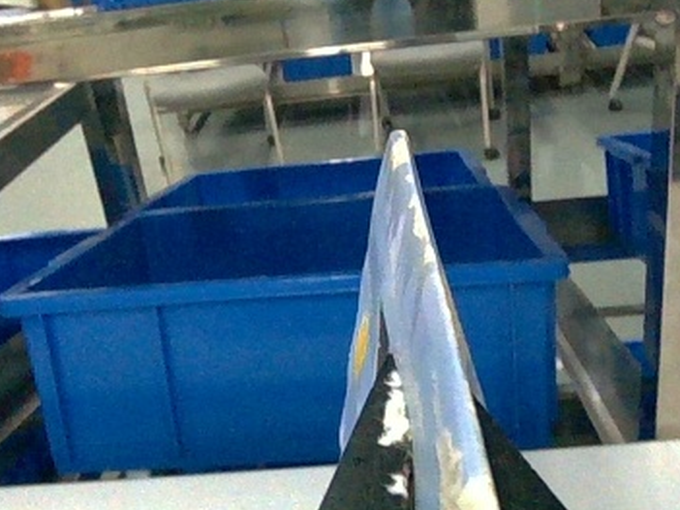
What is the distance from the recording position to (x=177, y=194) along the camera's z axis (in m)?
1.21

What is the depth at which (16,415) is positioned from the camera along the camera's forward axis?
35.28 inches

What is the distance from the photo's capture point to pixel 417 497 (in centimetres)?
8.4

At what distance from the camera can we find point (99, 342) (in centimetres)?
66.1

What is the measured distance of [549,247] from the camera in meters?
0.65

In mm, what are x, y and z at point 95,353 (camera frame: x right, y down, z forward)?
(-206, 83, 666)

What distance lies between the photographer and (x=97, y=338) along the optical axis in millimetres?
661

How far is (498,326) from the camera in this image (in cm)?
63.3

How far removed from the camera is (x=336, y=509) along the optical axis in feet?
0.24

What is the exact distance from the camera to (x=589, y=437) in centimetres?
79.3

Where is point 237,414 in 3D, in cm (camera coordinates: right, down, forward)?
(-8.8, 13.5, 67.4)

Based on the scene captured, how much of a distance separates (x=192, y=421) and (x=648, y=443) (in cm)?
36.5

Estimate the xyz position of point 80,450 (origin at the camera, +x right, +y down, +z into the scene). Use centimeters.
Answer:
(-22.8, 17.2, 69.7)

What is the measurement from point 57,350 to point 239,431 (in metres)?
0.17
